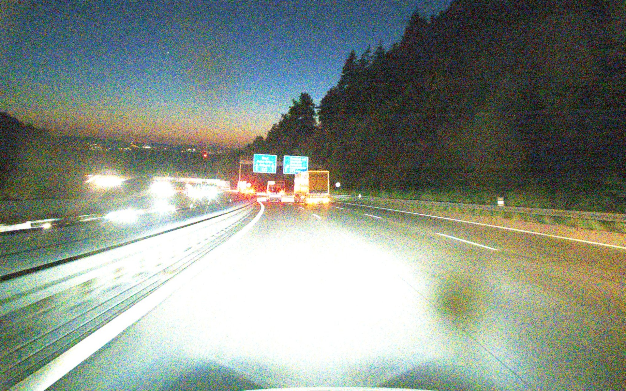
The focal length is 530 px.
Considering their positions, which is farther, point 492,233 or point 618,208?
point 618,208

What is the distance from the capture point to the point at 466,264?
37.8 ft

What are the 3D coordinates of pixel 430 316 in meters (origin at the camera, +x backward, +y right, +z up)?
(-6.70, 1.43, -1.50)

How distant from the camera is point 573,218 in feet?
90.1

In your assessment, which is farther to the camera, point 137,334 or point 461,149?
point 461,149

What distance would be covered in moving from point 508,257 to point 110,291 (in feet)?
29.7

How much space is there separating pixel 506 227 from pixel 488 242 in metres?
7.52

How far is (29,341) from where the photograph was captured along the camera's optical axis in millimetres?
5429

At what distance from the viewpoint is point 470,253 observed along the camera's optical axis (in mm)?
13600

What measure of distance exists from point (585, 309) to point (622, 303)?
34.0 inches

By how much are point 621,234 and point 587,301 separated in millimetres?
14025

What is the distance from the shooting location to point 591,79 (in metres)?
28.9

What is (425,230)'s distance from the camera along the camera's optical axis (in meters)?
21.8

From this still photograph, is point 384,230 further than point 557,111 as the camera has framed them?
No

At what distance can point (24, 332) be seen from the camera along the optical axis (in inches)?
225

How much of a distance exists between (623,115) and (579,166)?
4281 mm

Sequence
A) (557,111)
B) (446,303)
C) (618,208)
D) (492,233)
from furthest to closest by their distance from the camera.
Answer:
(557,111), (618,208), (492,233), (446,303)

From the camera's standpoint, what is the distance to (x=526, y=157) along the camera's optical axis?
35313 millimetres

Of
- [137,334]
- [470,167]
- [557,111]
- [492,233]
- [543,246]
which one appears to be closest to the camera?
[137,334]

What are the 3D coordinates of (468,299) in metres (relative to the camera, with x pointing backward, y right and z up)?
(-7.70, 2.20, -1.49)

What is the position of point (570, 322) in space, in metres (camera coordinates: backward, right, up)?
(-6.30, 3.01, -1.49)

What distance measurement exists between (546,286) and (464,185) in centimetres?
3845

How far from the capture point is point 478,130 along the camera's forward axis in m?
43.5
